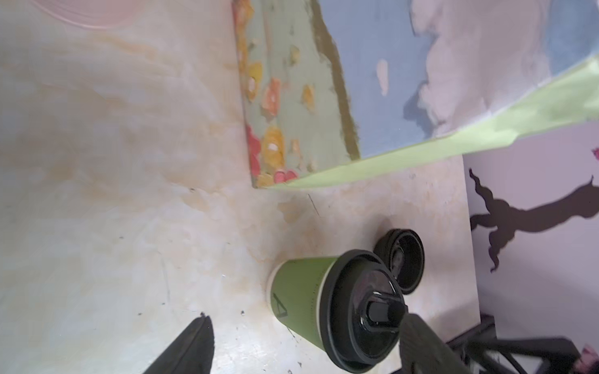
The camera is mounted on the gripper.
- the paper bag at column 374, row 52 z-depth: 170 mm
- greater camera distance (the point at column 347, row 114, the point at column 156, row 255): the point at column 156, row 255
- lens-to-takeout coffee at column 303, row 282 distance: 244 mm
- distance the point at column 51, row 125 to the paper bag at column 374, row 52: 237 mm
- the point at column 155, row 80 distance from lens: 252 mm
